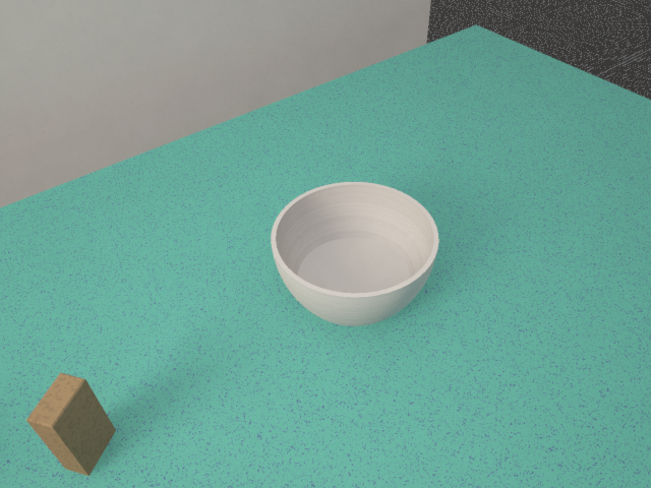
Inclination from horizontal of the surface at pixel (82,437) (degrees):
90
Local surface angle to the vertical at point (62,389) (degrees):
90
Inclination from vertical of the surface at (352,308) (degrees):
8
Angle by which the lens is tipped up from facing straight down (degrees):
46
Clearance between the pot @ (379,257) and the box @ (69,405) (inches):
5
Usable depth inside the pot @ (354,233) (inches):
2
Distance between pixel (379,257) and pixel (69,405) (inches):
9
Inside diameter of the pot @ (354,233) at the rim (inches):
4
